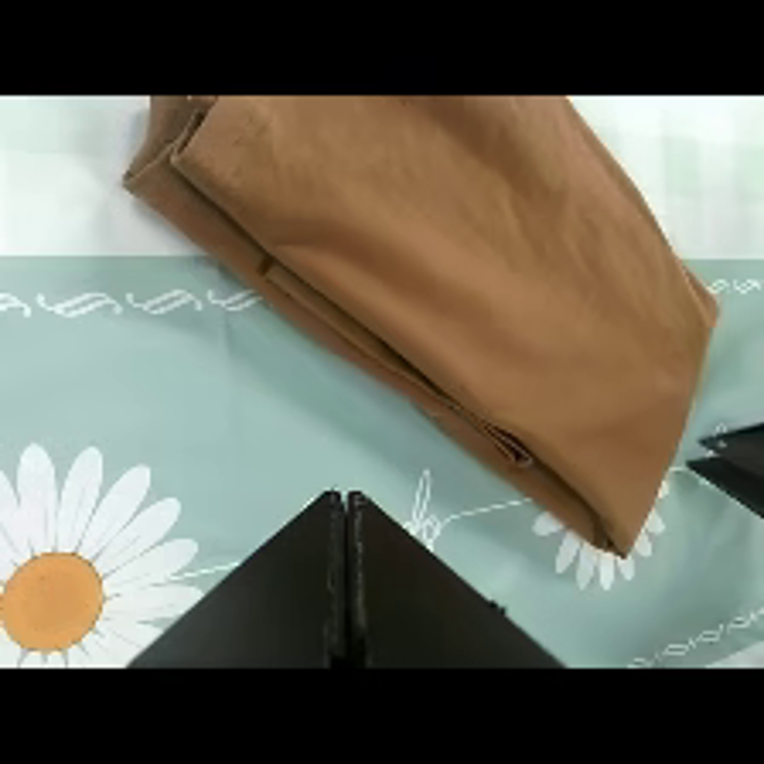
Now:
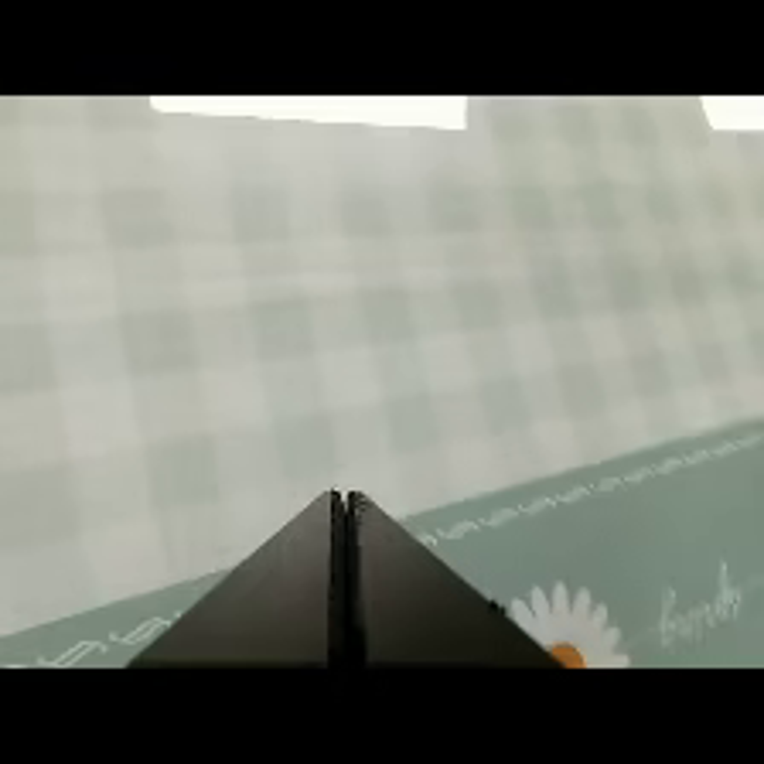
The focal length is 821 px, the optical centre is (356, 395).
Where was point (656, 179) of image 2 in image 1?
out of view
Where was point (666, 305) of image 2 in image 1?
out of view
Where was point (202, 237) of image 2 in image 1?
out of view
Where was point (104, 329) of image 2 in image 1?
out of view
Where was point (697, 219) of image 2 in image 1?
out of view
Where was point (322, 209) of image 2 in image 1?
out of view
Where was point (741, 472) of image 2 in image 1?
out of view
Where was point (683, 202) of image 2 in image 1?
out of view
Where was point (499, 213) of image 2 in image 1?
out of view
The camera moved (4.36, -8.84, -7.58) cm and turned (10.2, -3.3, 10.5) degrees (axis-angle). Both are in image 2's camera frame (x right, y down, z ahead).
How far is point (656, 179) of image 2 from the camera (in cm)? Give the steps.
In image 1: out of view, so can't triangulate
Depth by eye ≈ 71.8 cm
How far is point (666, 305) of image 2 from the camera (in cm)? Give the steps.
In image 1: out of view, so can't triangulate
Depth by eye ≈ 67.9 cm
